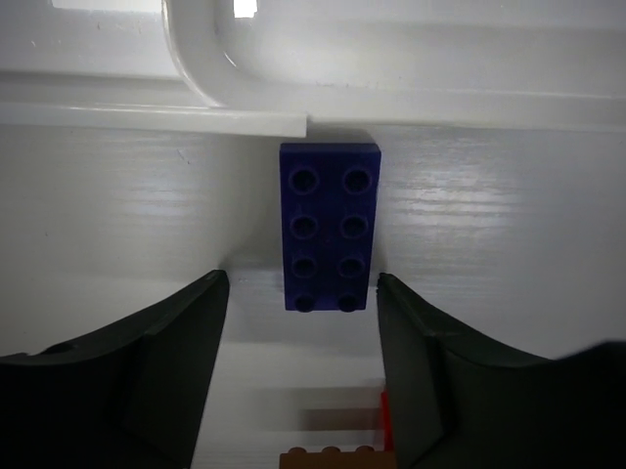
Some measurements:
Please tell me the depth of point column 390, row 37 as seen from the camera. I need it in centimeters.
10.6 cm
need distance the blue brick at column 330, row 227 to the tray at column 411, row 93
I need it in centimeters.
4.8 cm
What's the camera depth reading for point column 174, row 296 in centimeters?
11.3 cm
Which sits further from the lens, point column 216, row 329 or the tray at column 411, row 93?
point column 216, row 329
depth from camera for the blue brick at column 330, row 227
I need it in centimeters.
12.9 cm
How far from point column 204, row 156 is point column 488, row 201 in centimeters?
9.9 cm
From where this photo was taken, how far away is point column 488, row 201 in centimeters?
13.5 cm
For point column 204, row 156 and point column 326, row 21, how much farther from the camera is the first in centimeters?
2.1 cm
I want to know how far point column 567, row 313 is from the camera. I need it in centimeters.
16.3 cm
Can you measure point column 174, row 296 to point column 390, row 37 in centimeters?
9.6 cm
